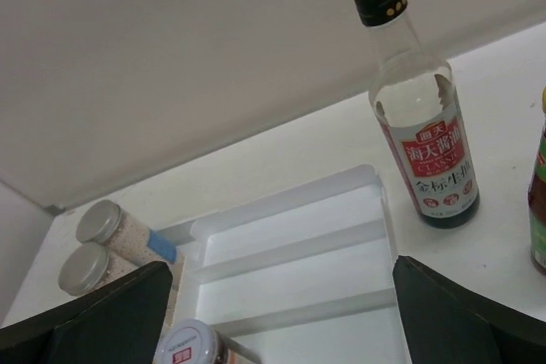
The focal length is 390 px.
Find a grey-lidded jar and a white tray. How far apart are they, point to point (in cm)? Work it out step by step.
Grey-lidded jar: pixel (107, 225), depth ≈ 43.3 cm
White tray: pixel (288, 272), depth ≈ 46.6 cm
Gap across the image ≈ 20.9 cm
Depth gap = 46.6 - 43.3 = 3.3 cm
Straight-line distance = sqrt(gap across the image^2 + depth gap^2) = sqrt(20.9^2 + 3.3^2) = 21.2 cm
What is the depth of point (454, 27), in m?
0.540
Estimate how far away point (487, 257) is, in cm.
36.9
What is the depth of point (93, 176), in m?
0.825
